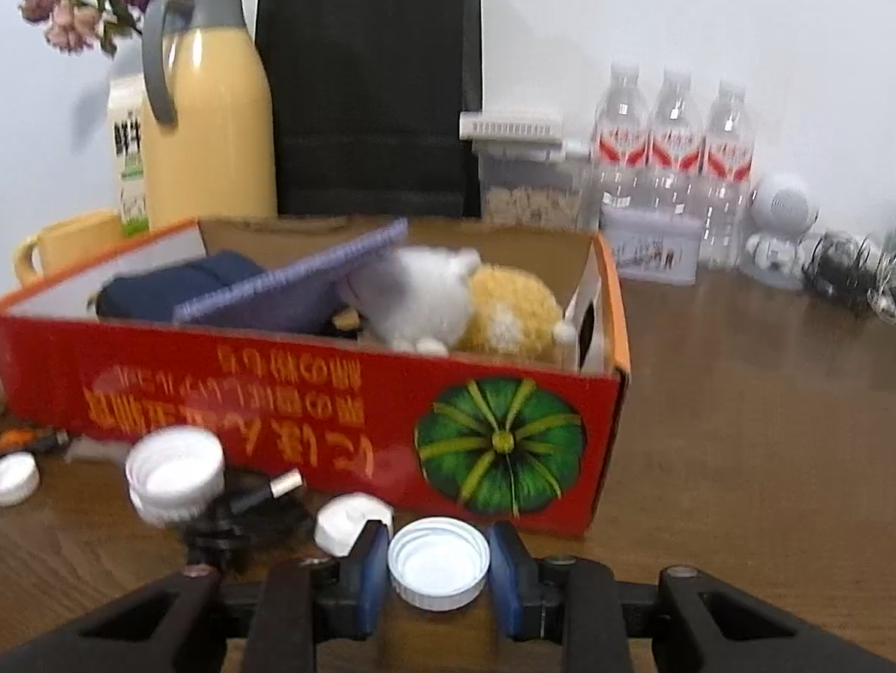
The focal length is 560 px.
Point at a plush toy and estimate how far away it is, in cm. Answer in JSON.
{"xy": [414, 296], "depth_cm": 23.9}
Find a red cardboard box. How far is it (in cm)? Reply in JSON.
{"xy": [473, 438], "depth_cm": 19.3}
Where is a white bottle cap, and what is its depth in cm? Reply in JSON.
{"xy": [10, 478], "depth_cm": 21.0}
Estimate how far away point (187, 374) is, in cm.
20.8
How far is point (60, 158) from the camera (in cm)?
75.8
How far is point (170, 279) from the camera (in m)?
0.272
